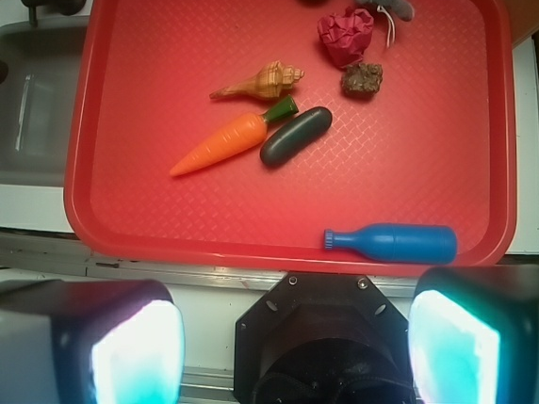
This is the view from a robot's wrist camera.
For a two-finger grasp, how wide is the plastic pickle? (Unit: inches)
1.1
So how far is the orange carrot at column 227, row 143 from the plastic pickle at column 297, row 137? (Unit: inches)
2.4
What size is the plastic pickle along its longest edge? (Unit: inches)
2.9
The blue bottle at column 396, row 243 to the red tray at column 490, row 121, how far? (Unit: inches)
6.0
